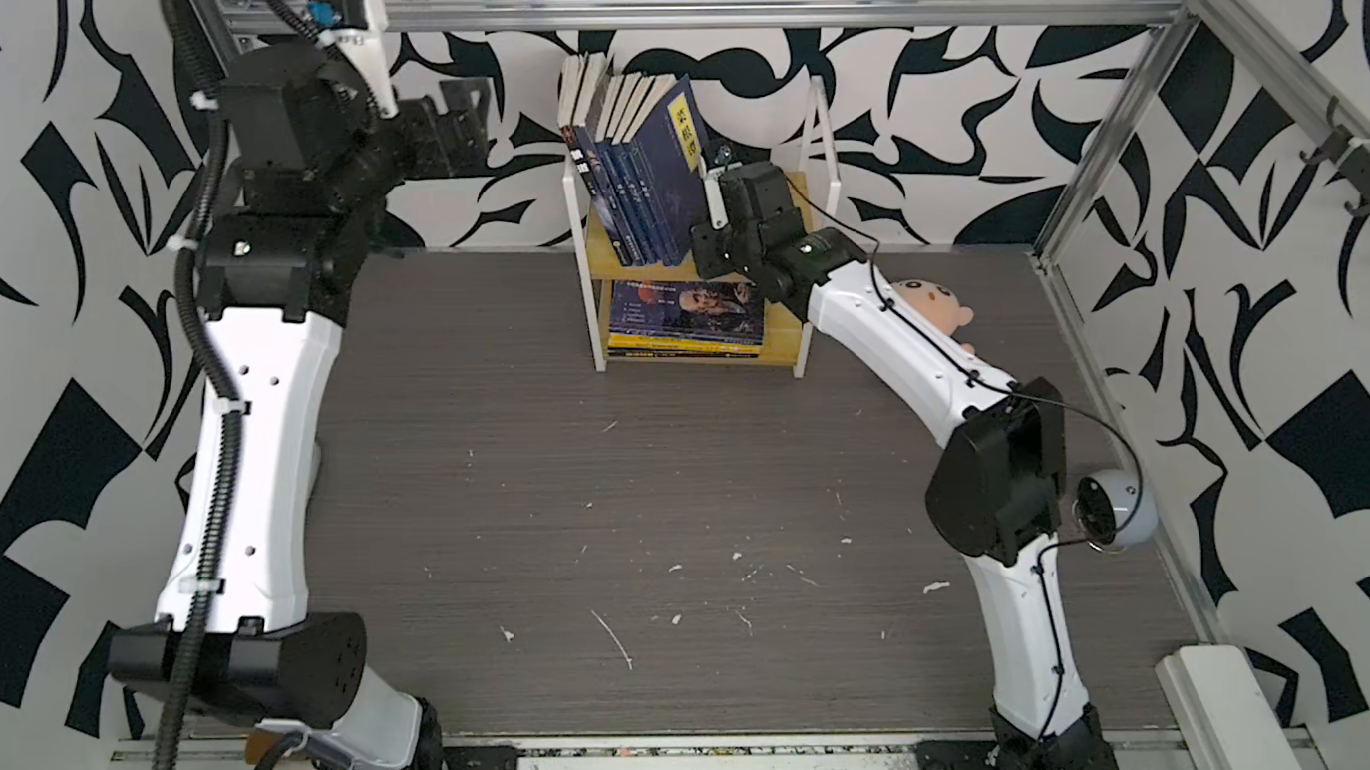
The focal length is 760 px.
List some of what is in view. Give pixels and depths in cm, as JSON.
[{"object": "purple book orange calligraphy", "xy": [583, 142], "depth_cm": 80.4}]
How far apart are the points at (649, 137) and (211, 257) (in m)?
0.491
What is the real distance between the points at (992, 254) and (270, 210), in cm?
111.9
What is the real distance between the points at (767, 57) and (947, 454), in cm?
66.2
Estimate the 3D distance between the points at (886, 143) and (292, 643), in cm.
101.4
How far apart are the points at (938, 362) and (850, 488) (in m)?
0.416
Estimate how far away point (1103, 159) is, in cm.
112.3
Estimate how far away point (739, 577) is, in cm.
89.6
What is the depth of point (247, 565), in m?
0.409
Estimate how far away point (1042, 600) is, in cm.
61.2
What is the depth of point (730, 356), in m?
1.050
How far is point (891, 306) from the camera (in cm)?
63.9
